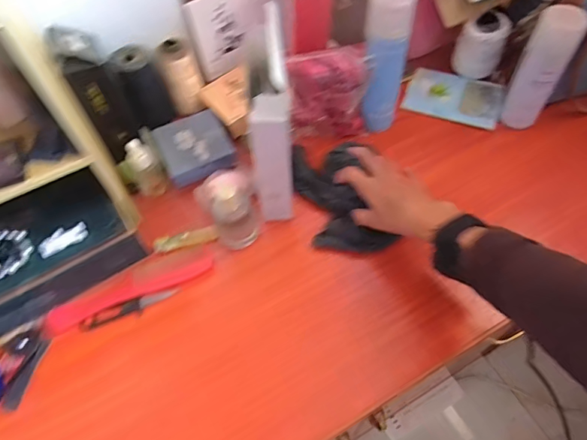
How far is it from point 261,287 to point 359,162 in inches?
8.00

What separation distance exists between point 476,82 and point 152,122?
20.45 inches

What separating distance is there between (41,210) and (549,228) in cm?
80.4

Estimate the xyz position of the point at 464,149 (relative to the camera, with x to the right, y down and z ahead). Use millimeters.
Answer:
(293, -121, 734)

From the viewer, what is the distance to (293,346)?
20.53 inches

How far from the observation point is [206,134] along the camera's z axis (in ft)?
2.007

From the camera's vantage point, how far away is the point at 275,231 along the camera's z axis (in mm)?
556

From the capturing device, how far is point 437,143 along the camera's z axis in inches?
30.01

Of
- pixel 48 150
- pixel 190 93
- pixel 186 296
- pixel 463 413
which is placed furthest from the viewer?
pixel 463 413

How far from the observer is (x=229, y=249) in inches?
21.70

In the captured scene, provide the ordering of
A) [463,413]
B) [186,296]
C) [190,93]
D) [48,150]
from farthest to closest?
[463,413], [190,93], [186,296], [48,150]

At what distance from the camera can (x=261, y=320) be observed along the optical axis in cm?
52.7

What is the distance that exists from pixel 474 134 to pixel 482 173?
71mm

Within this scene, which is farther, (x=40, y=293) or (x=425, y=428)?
(x=425, y=428)

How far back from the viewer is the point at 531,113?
61.9 centimetres

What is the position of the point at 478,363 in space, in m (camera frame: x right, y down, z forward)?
(0.515, 0.401, 1.193)

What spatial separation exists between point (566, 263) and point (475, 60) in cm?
44.1

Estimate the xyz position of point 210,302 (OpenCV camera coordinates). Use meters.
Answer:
(-0.102, 0.101, 0.529)

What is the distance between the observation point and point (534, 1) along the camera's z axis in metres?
0.667

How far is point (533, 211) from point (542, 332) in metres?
0.458

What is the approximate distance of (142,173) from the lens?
566 millimetres

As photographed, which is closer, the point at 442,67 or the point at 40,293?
the point at 40,293

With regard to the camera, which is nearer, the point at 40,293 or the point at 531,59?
the point at 40,293
